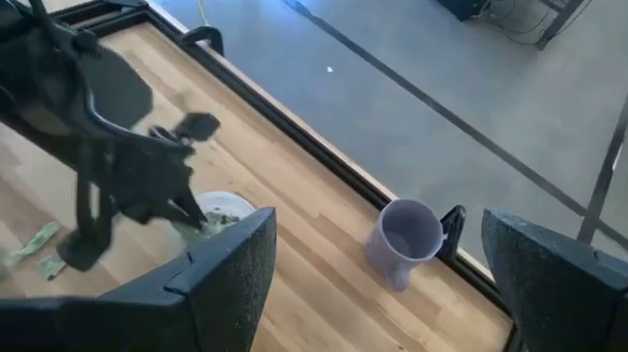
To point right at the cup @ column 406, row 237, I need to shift 7cm right and 23cm down.
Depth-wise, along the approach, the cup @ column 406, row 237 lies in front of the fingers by 34cm.
